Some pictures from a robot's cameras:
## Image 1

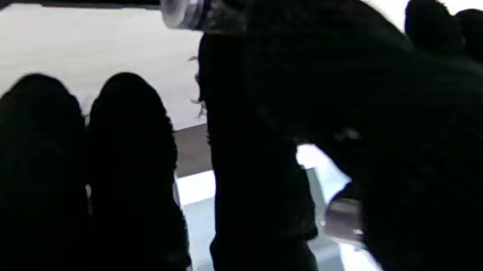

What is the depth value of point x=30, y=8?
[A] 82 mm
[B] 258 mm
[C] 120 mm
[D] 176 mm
C
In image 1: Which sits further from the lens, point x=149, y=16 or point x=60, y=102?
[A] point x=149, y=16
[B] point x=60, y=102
A
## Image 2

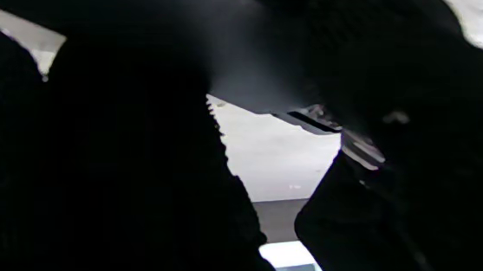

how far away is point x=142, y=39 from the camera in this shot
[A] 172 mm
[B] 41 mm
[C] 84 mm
C
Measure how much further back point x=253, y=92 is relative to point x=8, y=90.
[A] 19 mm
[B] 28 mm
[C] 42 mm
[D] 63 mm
C
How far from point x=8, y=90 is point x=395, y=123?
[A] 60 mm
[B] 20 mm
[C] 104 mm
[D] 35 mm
A
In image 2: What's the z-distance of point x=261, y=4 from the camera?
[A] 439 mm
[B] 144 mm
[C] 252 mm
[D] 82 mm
D
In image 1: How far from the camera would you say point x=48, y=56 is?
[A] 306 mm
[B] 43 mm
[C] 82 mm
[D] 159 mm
D
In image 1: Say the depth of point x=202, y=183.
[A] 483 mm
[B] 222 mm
A
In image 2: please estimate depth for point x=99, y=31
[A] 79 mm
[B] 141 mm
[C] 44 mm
A
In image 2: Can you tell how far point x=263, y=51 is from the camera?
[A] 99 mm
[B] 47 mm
A
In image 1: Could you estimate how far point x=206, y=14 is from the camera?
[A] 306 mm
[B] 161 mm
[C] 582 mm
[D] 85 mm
D
